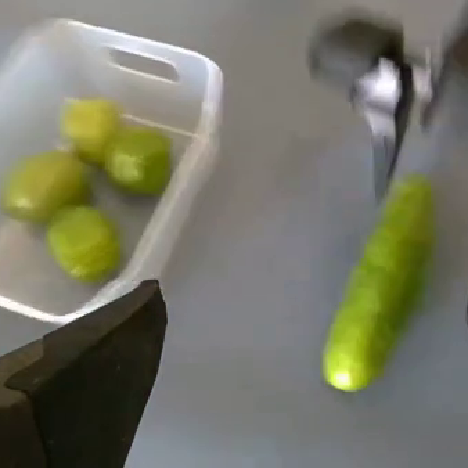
> Which direction, right or left in the image, do you nudge the long green cucumber to move it farther from the small round yellow-green fruit at (83, 234)?
A. right
B. left
A. right
> If a visual-servo error is the small round yellow-green fruit at (83, 234)'s pixel position minus the long green cucumber's, does the x part of that error point left or right?
A. right
B. left
B. left
